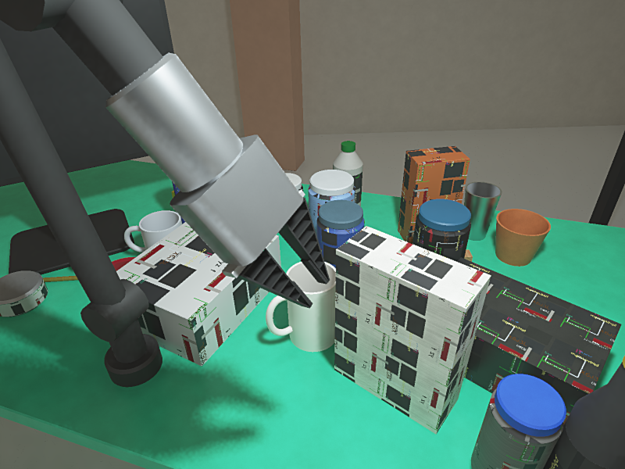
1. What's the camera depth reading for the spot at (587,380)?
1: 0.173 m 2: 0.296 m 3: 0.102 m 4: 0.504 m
4
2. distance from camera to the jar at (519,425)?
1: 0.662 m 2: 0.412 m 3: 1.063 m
2
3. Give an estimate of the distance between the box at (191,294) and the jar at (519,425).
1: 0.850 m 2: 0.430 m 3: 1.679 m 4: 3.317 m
2
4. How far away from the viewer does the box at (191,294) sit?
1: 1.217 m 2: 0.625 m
2
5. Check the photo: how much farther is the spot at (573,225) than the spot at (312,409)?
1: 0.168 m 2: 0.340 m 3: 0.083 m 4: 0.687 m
2
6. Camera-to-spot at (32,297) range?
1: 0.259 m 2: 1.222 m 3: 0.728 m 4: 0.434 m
3
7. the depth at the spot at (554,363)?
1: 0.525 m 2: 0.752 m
1
